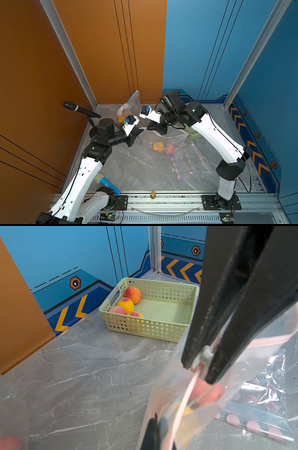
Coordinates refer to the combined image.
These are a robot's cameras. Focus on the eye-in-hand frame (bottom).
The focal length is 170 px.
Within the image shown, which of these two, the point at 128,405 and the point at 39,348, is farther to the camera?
the point at 39,348

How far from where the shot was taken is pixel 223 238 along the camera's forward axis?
0.205ft

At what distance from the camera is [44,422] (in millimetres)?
416

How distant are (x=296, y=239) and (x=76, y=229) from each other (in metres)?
0.64

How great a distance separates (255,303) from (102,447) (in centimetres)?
40.2

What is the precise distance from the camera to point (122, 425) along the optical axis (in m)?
0.40

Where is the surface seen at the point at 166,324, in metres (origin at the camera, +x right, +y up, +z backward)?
(0.051, 0.037, -0.490)

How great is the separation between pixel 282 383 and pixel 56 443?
544 mm

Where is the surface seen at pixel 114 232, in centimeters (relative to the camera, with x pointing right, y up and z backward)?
(-13.0, 38.2, -66.0)

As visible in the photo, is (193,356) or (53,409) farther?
(53,409)

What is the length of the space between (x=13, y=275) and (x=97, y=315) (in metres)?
0.26

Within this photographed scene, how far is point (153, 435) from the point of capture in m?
0.08

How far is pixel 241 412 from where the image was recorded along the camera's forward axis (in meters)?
0.39

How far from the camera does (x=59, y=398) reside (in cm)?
45.1

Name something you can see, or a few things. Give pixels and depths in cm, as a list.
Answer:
- green basket (147, 329): 53.5 cm

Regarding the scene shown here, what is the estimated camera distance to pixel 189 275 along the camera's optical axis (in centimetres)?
85.5

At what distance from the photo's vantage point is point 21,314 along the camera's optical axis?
514mm
